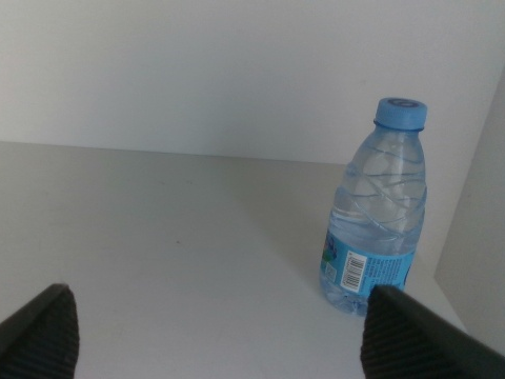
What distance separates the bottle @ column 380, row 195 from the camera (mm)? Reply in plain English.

In camera coordinates, the bottle @ column 380, row 195 has a depth of 332 millimeters.

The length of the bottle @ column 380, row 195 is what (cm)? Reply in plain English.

The overall length of the bottle @ column 380, row 195 works out to 16.3 centimeters.

